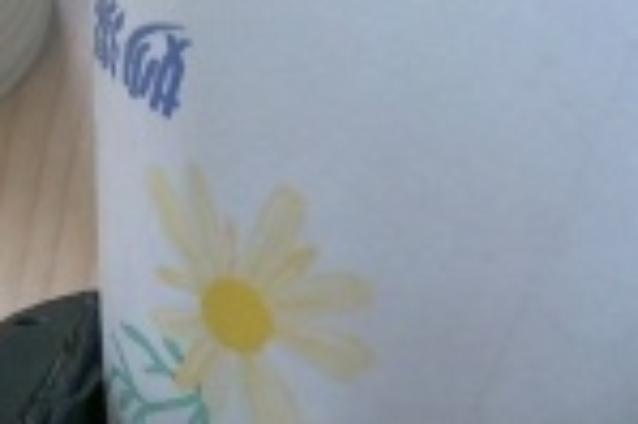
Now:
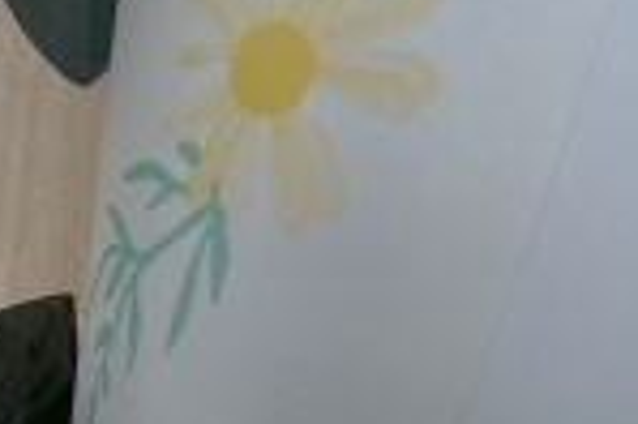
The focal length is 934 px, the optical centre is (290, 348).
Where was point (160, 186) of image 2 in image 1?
moved
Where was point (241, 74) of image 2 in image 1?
moved
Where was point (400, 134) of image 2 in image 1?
moved
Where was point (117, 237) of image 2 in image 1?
moved
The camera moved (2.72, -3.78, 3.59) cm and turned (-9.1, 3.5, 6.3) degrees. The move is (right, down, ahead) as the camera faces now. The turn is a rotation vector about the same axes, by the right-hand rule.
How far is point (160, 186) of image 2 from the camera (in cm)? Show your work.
Match in image 1: it moved, so can't triangulate
Estimated depth ~ 5.8 cm
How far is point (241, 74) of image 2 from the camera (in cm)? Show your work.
Match in image 1: it moved, so can't triangulate
Estimated depth ~ 5.5 cm
